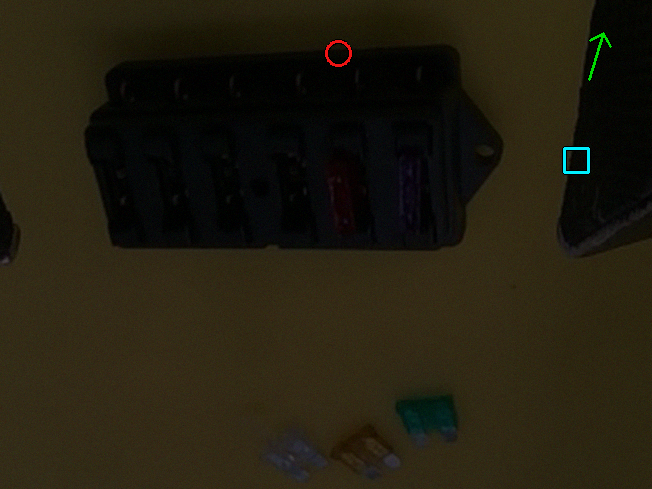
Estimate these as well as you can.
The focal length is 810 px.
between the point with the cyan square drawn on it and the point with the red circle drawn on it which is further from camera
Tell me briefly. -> Looks like the point with the red circle drawn on it.
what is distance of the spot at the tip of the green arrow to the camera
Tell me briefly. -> Approximately 8.7 cm.
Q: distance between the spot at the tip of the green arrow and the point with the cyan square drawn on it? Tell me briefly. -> Best guess: 1.8 cm.
